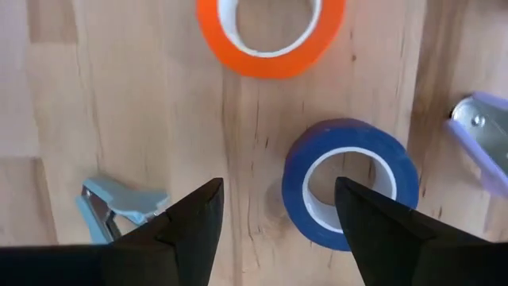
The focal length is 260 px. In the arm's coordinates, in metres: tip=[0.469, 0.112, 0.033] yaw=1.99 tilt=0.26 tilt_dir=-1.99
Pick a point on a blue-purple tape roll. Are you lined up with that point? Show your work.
Blue-purple tape roll: pixel (298, 176)
Going straight down, the gripper lands at: (285, 179)
Gap right in the picture ≈ 0.006 m
Gap up in the picture ≈ 0.002 m
Picture right, in the arm's axes = (cos(yaw), sin(yaw)) = (cos(1.99), sin(1.99)) = (-0.407, 0.913)
Picture up, in the arm's axes = (-sin(yaw), cos(yaw)) = (-0.913, -0.407)
Move = gap right × picture right + gap up × picture up = 0.006 × (-0.407, 0.913) + 0.002 × (-0.913, -0.407) = (-0.004, 0.005) m
New position = tip + move = (0.469, 0.112) + (-0.004, 0.005) = (0.465, 0.117) m
Length of the move = √((-0.004)² + 0.005²) = 0.006 m
Lined up (within 0.02 m)? 0.006 < 0.02, so yes
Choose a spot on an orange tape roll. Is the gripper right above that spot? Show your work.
Orange tape roll: pixel (270, 36)
Going straight down, the gripper lands at: (285, 179)
Gap right in the picture ≈ -0.011 m
Gap up in the picture ≈ 0.069 m
Picture right, in the arm's axes = (cos(yaw), sin(yaw)) = (cos(1.99), sin(1.99)) = (-0.407, 0.913)
Picture up, in the arm's axes = (-sin(yaw), cos(yaw)) = (-0.913, -0.407)
Move = gap right × picture right + gap up × picture up = -0.011 × (-0.407, 0.913) + 0.069 × (-0.913, -0.407) = (-0.059, -0.038) m
New position = tip + move = (0.469, 0.112) + (-0.059, -0.038) = (0.410, 0.074) m
Length of the move = √((-0.059)² + (-0.038)²) = 0.070 m
Lined up (within 0.02 m)? 0.070 ≥ 0.02, so no
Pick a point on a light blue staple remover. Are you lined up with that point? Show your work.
Light blue staple remover: pixel (119, 208)
Going straight down, the gripper lands at: (285, 179)
Gap right in the picture ≈ -0.088 m
Gap up in the picture ≈ -0.020 m
Picture right, in the arm's axes = (cos(yaw), sin(yaw)) = (cos(1.99), sin(1.99)) = (-0.407, 0.913)
Picture up, in the arm's axes = (-sin(yaw), cos(yaw)) = (-0.913, -0.407)
Move = gap right × picture right + gap up × picture up = -0.088 × (-0.407, 0.913) + (-0.020) × (-0.913, -0.407) = (0.054, -0.072) m
New position = tip + move = (0.469, 0.112) + (0.054, -0.072) = (0.523, 0.040) m
Length of the move = √(0.054² + (-0.072)²) = 0.090 m
Lined up (within 0.02 m)? 0.090 ≥ 0.02, so no
